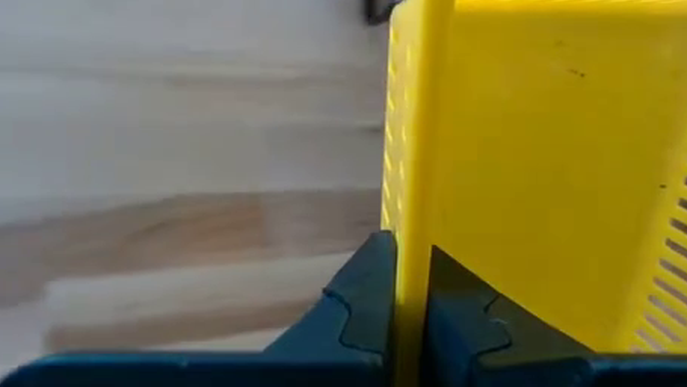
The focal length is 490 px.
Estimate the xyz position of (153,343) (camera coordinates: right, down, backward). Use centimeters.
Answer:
(-10.9, 8.6, -28.8)

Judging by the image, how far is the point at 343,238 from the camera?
1.105ft

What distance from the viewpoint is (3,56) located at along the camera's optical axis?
25.6cm

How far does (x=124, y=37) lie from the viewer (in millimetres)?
280

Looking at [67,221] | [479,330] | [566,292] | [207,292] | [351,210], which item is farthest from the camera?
[351,210]

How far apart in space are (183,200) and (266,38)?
0.115 m

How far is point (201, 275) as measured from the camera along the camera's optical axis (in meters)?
0.299

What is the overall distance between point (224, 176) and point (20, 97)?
0.374 ft

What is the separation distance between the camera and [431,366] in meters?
0.078

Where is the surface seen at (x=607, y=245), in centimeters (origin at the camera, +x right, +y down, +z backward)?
(10.0, 2.0, -18.2)

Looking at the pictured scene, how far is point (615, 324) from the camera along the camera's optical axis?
19.3 cm

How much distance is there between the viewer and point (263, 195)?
0.314m

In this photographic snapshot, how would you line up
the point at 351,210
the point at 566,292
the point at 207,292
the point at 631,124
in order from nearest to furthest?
the point at 631,124 → the point at 566,292 → the point at 207,292 → the point at 351,210

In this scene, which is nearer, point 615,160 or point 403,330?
point 403,330

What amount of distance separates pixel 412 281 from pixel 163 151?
0.808 feet

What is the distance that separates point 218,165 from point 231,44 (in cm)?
7.6

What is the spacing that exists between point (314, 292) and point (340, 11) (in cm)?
19.3

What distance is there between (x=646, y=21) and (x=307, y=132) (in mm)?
213

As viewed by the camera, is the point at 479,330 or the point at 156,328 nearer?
the point at 479,330

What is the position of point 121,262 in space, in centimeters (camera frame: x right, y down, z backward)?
(-12.5, 3.8, -28.1)

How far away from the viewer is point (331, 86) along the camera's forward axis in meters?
0.333

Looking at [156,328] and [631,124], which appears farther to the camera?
[156,328]

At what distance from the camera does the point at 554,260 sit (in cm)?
18.2
